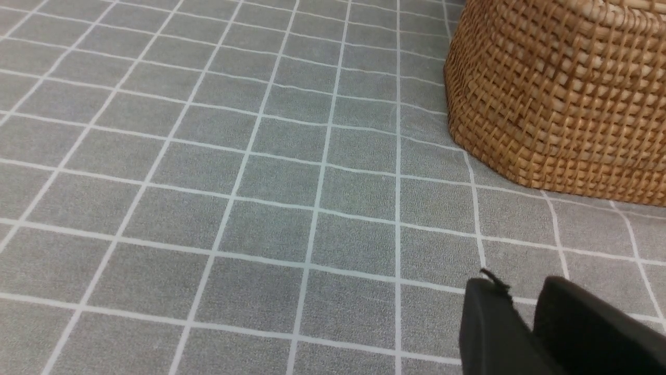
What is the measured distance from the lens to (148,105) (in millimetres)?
295

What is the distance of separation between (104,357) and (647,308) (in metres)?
0.263

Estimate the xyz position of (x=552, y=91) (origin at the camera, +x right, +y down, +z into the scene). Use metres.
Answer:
(0.119, -0.056, 0.260)

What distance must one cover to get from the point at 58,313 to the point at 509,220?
23.4 centimetres

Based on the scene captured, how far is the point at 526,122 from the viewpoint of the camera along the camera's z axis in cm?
27.7

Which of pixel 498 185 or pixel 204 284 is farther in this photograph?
pixel 498 185

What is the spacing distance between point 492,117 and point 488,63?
0.032 meters

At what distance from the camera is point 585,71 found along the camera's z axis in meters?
0.246

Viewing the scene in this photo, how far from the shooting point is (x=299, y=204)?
258 mm

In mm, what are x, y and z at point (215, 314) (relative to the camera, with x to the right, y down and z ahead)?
(-53, 53, 206)

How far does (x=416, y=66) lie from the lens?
0.383m

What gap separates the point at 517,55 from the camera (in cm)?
26.8

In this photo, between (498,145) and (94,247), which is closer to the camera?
(94,247)

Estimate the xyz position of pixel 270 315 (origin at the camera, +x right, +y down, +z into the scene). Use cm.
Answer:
(-2.9, 5.5, 21.0)

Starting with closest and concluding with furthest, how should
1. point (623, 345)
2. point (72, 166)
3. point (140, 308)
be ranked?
point (623, 345) < point (140, 308) < point (72, 166)

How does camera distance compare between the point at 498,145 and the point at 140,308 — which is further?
the point at 498,145

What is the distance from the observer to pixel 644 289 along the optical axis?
0.258 m

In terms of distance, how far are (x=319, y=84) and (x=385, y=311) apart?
0.605 ft

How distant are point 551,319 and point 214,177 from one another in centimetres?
19.6

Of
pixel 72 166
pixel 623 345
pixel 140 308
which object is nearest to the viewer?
pixel 623 345

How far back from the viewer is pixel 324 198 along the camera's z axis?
26.4 centimetres

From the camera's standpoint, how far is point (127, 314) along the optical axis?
20.1 centimetres

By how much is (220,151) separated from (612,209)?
0.247 metres
